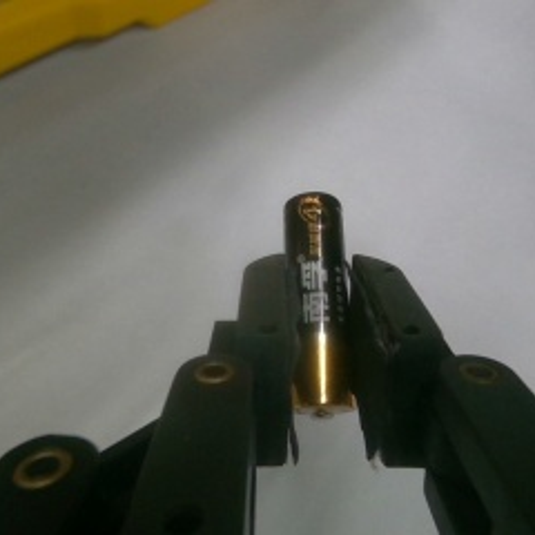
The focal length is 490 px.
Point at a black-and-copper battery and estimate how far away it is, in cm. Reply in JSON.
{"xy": [322, 397], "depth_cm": 8.6}
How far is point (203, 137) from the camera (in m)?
0.176
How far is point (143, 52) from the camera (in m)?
0.185
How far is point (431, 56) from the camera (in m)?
0.222
